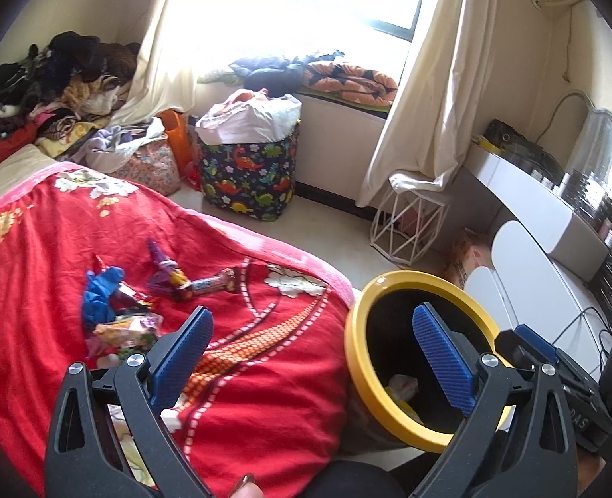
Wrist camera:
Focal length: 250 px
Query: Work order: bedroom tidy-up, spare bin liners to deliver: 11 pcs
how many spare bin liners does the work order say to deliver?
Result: 11 pcs
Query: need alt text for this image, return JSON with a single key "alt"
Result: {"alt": "Two-fingered grippers in a bedroom, near a red bed with wrappers on it and a bin with a yellow rim"}
Query: What's the depth of the surface at (403, 166) in this frame, in cm? Return JSON.
Result: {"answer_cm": 115.5}
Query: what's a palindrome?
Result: A palindrome is a word or phrase that reads the same forwards and backwards, like "level".
Query: Find the real distance, not the image one, between the surface at (145, 221) and the red blanket at (270, 387). (Unit: cm) Return JSON.
Result: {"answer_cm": 28.1}
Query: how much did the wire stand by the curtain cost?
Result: Can't tell from the photo.
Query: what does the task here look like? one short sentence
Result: It looks like the robot is picking up wrappers and putting them in the bin.
